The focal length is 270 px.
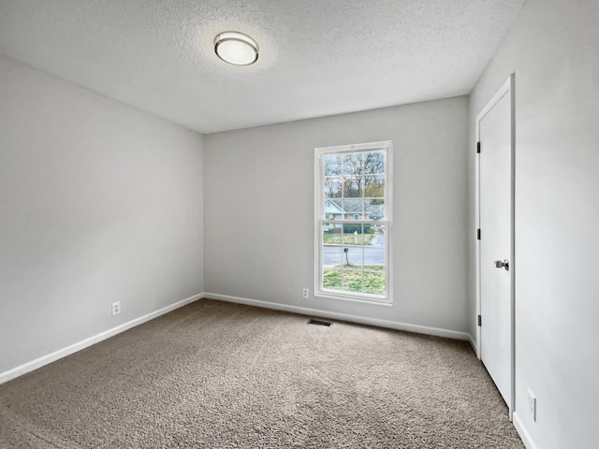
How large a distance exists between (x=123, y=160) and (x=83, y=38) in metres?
1.33

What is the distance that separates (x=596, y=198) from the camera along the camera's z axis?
3.26ft

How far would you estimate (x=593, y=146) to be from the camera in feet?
3.31

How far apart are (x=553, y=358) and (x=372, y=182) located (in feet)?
7.39

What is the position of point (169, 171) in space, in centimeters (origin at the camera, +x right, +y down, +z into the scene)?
(-170, -70, 358)

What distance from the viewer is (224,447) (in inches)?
59.4

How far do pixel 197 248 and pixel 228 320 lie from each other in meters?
1.30

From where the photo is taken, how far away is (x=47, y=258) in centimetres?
236

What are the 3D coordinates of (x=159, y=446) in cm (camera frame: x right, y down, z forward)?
(-78, 123, 151)

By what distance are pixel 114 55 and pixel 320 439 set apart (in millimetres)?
3006

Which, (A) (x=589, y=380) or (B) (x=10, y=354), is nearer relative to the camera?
(A) (x=589, y=380)

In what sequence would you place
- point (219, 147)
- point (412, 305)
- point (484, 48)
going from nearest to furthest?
1. point (484, 48)
2. point (412, 305)
3. point (219, 147)

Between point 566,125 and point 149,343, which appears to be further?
point 149,343

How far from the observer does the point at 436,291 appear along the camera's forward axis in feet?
9.55

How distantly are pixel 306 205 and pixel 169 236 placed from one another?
185 centimetres

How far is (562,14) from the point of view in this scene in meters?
1.17

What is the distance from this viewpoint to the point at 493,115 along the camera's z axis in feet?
6.66

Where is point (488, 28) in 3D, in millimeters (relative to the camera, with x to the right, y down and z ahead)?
(1236, -1285, 1786)

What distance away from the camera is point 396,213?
3053 millimetres

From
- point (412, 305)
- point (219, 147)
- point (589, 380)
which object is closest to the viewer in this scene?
point (589, 380)

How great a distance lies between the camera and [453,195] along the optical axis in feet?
9.27

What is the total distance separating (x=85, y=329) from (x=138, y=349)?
581 millimetres

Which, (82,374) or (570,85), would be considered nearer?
(570,85)
